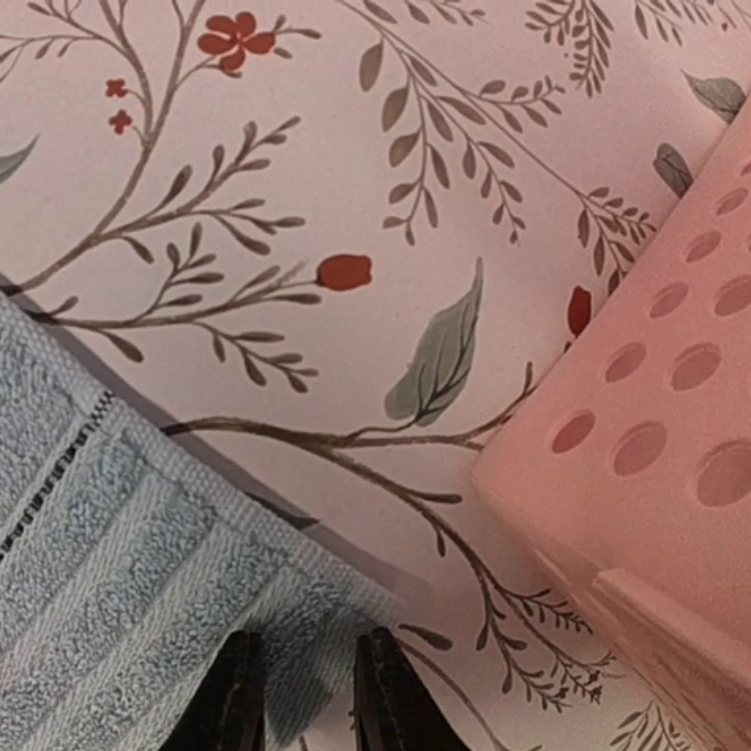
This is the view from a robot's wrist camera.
on the wrist cam picture how far up or down is the pink basket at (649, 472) from where the fingers aim
5.2 centimetres up
What three-part shift, in the hand's frame, reaches the towel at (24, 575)?
5.3 centimetres left, then 1.7 centimetres up, then 0.0 centimetres forward
Left of the end effector or right of it, where's the pink basket?
right
